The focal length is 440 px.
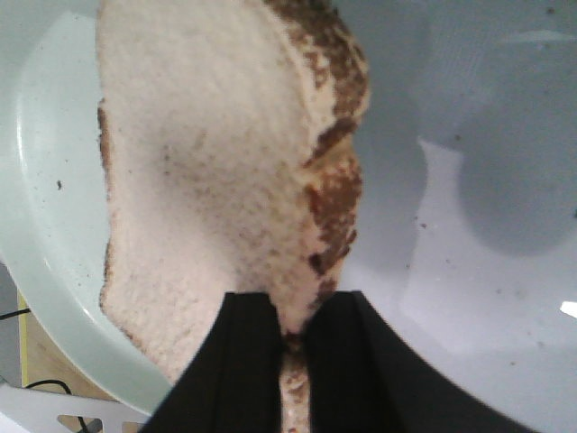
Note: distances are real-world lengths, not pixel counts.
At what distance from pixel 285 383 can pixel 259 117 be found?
2.54 inches

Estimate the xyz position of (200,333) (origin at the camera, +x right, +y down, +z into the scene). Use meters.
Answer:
(-0.027, 0.041, 0.143)

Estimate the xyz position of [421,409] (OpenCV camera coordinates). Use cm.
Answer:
(2.1, 3.2, 6.9)

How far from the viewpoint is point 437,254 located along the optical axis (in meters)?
0.13

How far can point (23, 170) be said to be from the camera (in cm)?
22.6

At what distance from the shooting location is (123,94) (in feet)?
0.46

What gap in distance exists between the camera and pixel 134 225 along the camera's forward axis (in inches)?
6.20

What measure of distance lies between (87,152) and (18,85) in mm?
49

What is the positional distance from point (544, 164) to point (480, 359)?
2.43 inches

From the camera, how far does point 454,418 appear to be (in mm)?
68

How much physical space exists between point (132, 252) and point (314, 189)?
92 millimetres

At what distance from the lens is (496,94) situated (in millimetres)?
116

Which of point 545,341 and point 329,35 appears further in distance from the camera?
point 545,341

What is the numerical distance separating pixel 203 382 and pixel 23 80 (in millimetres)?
185

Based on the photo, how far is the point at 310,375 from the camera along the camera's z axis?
0.09 metres

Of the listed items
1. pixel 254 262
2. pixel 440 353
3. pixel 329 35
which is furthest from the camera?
pixel 440 353

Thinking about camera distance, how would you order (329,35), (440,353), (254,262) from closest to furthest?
1. (329,35)
2. (254,262)
3. (440,353)

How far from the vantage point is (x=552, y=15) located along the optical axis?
0.11m

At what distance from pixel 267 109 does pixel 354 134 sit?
1.82 inches

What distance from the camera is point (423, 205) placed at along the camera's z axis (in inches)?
5.22

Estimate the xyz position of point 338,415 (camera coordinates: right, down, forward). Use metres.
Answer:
(0.009, 0.037, 0.079)

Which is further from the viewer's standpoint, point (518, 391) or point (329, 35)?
point (518, 391)

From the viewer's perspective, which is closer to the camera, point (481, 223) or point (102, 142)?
point (481, 223)
